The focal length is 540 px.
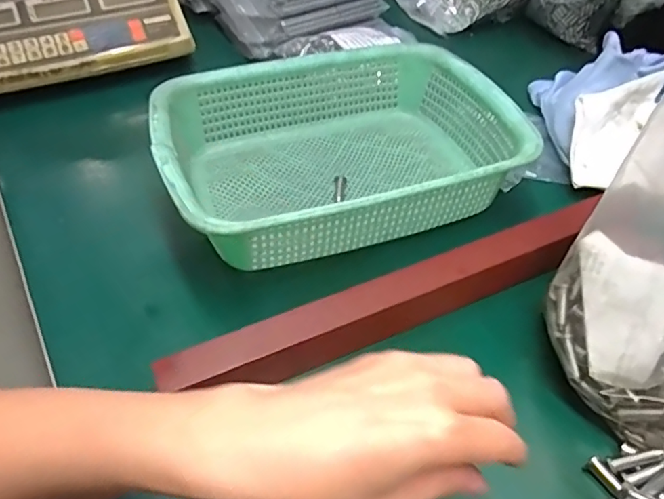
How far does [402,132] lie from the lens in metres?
0.55

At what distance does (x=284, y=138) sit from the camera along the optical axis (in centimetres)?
54.7

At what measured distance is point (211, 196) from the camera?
0.48 meters

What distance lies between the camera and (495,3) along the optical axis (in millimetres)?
699

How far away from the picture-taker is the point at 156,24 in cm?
62.3

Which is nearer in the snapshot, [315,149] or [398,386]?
[398,386]

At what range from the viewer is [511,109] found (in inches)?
18.10

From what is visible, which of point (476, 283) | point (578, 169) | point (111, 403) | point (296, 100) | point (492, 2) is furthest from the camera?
point (492, 2)

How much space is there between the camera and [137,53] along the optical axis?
2.007ft

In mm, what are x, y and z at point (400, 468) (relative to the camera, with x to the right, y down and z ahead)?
(26, 84, 207)

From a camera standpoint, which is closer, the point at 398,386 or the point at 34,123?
the point at 398,386

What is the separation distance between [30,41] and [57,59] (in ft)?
0.10

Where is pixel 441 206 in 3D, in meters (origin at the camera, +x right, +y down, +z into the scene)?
(0.087, -0.034, 0.429)

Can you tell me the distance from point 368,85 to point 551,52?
32.7 centimetres

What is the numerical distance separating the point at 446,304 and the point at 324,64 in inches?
10.69

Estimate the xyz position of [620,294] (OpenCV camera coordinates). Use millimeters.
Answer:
(169, 26, 315)

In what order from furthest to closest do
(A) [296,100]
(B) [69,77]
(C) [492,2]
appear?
(C) [492,2]
(B) [69,77]
(A) [296,100]

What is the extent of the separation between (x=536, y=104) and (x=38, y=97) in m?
0.55

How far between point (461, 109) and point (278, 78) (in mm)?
178

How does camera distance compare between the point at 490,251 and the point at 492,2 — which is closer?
the point at 490,251

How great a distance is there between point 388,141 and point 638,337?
1.006 ft

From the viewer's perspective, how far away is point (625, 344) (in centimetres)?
30.9

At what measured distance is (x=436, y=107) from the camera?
1.814 ft
